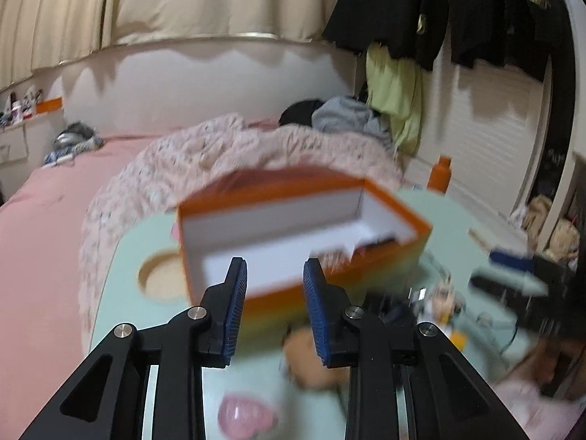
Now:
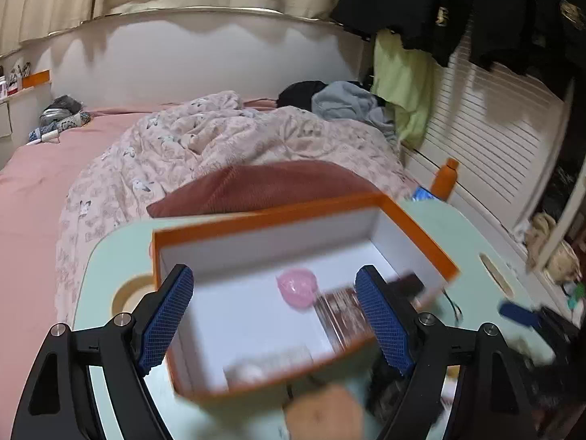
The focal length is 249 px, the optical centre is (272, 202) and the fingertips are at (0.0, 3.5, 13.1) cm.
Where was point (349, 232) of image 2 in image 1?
[339, 211]
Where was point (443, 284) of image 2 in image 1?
[417, 238]
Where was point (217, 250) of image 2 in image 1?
[227, 222]
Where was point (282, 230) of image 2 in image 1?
[280, 205]
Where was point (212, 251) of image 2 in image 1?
[223, 224]
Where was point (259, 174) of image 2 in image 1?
[262, 174]
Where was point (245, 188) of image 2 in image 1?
[250, 185]
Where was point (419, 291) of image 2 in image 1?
[396, 246]
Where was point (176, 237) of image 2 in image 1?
[194, 210]
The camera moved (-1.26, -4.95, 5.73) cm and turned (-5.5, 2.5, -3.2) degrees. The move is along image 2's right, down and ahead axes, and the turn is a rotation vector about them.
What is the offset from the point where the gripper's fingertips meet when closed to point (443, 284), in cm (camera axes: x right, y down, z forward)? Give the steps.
Same point in image 1: (417, 238)
Lens distortion: too large to triangulate
Estimated depth ≈ 18.2 cm
Right of the camera ≈ 16.0 cm
Down from the camera ≈ 7.7 cm
From the fingertips = (right, down, depth) − fingertips = (16.0, 7.7, 18.2) − (0.0, 3.5, 13.1) = (16.0, 4.2, 5.1) cm
Between the fingers? no
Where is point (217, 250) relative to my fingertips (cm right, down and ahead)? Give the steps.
Same point in image 1: (227, 222)
Lens distortion: small
Without the rotation = (227, 222) rotated by (5.5, -2.5, 3.2) degrees = (215, 195)
Disparity in y = 195 − 250 = -55 px
Pixels from centre = 195 − 202 = -7 px
Depth = (focal length × move down − pixels from centre × move ahead) / disparity = (249 × (-4.95) − (-7) × 5.73) / (-55) = (-1232.55 − (-40.11)) / (-55) = -1192.44 / (-55) = 21.7 cm
Right of the camera ≈ -5.0 cm
Down from the camera ≈ 4.3 cm
From the fingertips = (right, down, depth) − fingertips = (-5.0, 4.3, 21.7) − (0.0, 3.5, 13.1) = (-5.0, 0.8, 8.6) cm
Between the fingers? no
